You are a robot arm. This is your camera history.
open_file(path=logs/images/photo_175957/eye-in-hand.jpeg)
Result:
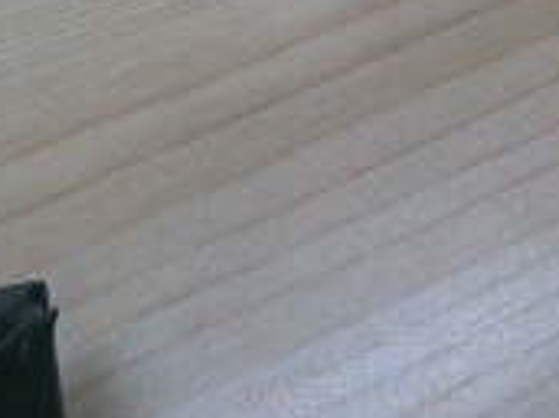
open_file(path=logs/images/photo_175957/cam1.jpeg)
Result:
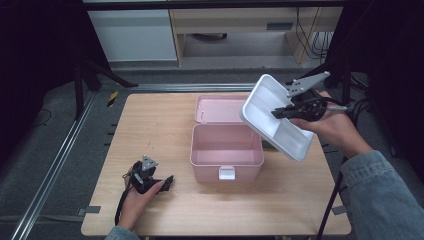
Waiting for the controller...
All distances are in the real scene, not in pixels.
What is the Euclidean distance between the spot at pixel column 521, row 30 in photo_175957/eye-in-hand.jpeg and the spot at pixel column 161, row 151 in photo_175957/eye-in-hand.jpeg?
7.3 centimeters
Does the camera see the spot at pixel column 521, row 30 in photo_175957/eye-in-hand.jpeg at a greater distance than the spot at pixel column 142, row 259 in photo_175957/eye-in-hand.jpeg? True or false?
true
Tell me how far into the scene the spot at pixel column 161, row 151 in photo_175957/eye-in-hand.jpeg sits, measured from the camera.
12.8 centimeters
